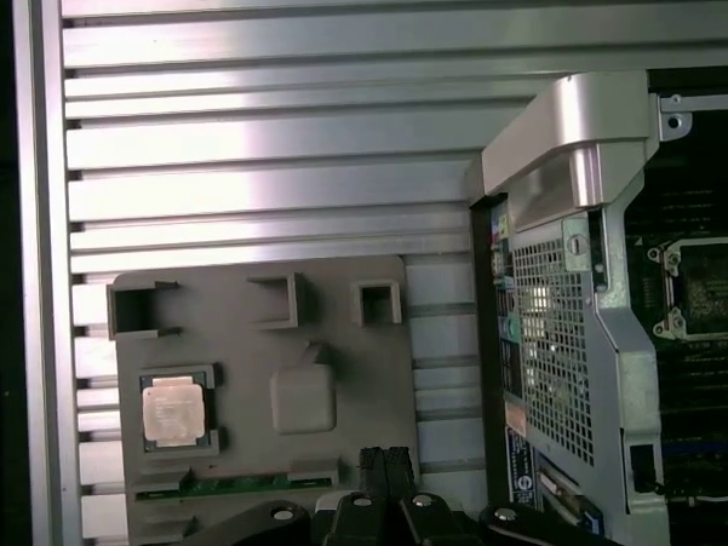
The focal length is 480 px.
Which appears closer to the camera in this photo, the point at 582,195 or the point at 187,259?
the point at 582,195

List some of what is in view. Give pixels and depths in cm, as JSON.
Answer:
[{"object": "cpu", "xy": [172, 413], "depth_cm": 33.5}]

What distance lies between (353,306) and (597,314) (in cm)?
18.3

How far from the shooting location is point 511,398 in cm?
33.1

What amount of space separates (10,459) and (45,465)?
107.0cm

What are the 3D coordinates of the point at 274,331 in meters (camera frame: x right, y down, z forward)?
(-0.067, 0.043, 0.356)

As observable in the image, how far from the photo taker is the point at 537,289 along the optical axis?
10.99 inches

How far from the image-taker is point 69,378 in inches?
13.94

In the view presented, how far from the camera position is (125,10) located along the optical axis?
1.209 ft

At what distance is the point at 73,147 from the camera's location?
36.3 cm

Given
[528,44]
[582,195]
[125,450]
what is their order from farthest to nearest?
1. [528,44]
2. [125,450]
3. [582,195]

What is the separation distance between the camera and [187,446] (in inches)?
13.33

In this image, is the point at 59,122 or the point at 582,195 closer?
the point at 582,195

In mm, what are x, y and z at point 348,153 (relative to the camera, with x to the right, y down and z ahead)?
(-12, -92, 370)

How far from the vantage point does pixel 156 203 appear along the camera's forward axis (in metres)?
0.363

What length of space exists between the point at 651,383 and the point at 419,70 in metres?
0.280

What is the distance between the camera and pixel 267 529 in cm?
10.4

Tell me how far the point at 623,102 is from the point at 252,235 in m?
0.257
